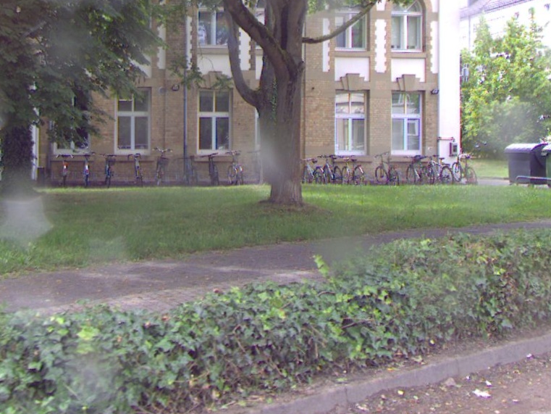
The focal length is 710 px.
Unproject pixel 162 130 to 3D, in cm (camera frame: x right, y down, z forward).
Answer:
(-396, -255, 2446)

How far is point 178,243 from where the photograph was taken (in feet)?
28.6

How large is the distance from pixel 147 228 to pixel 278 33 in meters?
4.42

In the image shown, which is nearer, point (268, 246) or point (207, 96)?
point (268, 246)

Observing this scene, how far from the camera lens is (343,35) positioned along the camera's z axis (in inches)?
1035

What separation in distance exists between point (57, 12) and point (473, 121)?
32.4 meters

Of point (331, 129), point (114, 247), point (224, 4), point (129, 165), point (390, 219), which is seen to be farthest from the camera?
point (331, 129)

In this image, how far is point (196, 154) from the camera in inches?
979

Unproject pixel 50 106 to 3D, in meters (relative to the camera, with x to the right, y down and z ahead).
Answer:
(-3.76, -1.59, 11.46)

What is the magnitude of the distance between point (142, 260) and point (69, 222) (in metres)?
2.80

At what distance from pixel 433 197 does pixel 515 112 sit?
27720 millimetres

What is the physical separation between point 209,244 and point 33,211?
13.7ft

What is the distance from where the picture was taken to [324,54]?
25.8 metres

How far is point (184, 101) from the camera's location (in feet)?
80.9

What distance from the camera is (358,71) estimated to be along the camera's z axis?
26.1 meters

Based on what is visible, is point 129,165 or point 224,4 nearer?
point 224,4

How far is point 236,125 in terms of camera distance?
82.7 feet

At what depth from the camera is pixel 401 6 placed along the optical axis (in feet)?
87.5

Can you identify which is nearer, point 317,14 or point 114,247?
point 114,247

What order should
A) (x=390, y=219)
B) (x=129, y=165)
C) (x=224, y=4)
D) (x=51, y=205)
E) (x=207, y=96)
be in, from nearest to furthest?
(x=224, y=4) < (x=390, y=219) < (x=51, y=205) < (x=129, y=165) < (x=207, y=96)

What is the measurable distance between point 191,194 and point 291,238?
5.39 meters

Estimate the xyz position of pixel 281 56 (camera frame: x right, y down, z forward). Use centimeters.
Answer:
(9, -245, 1211)

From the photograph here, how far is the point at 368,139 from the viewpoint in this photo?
86.9 ft
